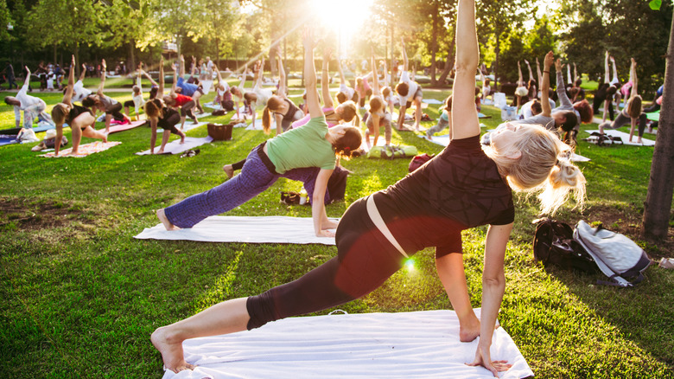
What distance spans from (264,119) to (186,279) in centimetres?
369

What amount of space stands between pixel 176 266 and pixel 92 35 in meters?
30.9

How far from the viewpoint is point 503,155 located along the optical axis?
2.05 m

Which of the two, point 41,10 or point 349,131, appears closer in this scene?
point 349,131

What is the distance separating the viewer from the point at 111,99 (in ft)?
41.1

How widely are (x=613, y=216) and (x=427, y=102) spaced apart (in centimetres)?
1635

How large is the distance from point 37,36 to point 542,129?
122 feet

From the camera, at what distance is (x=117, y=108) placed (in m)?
12.3

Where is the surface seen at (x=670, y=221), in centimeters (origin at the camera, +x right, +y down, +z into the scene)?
(425, 41, 529)

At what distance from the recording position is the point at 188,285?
3699 millimetres

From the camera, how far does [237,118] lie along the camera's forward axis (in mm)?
15695

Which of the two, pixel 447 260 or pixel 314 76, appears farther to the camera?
pixel 314 76

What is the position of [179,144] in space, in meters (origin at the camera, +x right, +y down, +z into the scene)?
(-4.09, -1.15, 10.78)

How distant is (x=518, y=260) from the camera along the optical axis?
431cm

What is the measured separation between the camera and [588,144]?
10.9m

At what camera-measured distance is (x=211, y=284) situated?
3721 mm

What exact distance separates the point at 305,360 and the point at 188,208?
244 cm

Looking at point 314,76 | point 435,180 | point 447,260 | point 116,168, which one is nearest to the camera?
point 435,180

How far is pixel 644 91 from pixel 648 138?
14144mm

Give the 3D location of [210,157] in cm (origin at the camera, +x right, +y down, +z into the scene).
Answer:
(-289, -74, 948)

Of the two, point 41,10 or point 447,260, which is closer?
point 447,260

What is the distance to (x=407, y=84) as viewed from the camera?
12.3m

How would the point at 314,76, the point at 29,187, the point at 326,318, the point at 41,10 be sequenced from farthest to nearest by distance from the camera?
the point at 41,10, the point at 29,187, the point at 314,76, the point at 326,318
